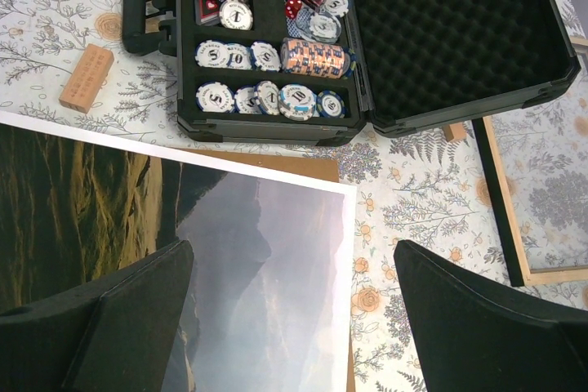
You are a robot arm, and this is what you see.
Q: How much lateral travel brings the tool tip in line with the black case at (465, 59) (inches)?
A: right by 7.4 inches
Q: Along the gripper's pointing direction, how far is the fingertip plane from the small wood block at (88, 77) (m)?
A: around 0.250 meters
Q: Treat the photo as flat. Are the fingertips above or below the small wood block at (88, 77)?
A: below
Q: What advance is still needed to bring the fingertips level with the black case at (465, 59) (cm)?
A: around 29.4 centimeters
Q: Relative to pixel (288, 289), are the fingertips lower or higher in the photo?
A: higher
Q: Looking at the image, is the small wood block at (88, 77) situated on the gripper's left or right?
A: left
